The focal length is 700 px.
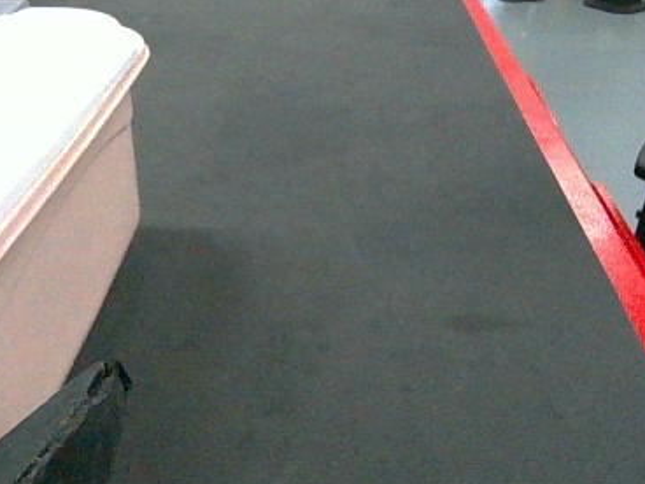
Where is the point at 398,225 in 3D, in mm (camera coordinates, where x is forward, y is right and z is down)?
(553, 60, -13)

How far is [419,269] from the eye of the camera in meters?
0.501

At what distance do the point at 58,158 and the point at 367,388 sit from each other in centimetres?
20.5

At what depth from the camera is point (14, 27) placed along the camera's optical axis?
0.433 m

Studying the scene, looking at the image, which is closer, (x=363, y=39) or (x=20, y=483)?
(x=20, y=483)

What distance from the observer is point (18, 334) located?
316 mm

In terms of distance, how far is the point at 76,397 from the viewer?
92 millimetres

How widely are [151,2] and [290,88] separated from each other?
44.9 centimetres

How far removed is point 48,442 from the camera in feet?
0.276

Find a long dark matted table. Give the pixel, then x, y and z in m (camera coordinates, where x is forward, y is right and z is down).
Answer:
[344,227], at (0.551, 0.017, -0.012)

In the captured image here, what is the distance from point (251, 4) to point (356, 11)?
0.562 ft

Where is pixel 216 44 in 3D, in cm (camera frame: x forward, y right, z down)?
(95.5, -14.4, -26.9)

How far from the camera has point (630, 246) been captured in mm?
521

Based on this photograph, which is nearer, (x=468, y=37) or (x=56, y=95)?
(x=56, y=95)

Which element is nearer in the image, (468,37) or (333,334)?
(333,334)

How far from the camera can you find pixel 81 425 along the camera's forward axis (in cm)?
9.1

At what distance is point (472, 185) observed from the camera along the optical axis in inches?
23.99

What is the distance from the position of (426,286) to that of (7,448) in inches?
16.22
